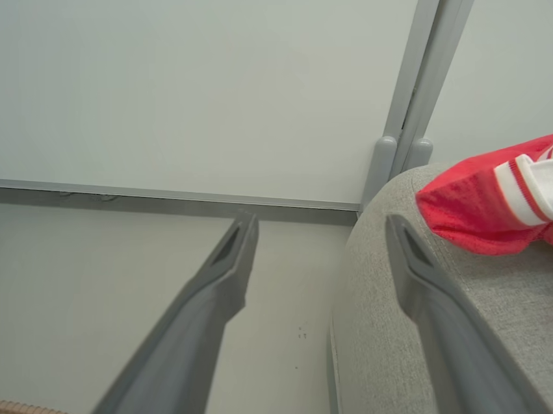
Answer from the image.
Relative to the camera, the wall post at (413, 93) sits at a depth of 20.9 in.
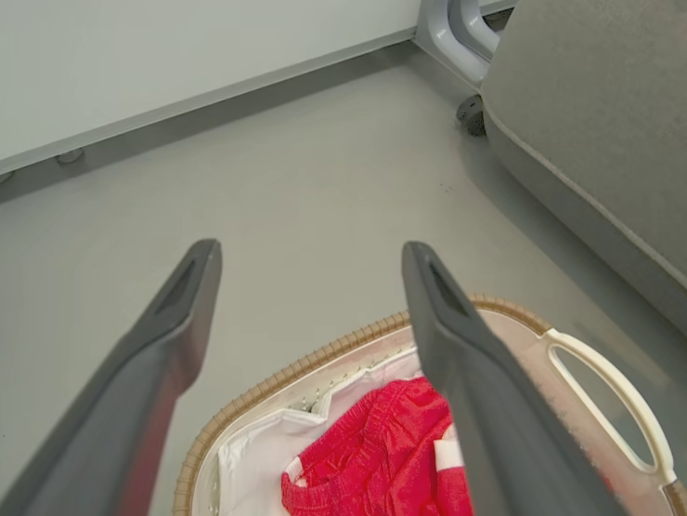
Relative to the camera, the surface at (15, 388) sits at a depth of 17.7 in.
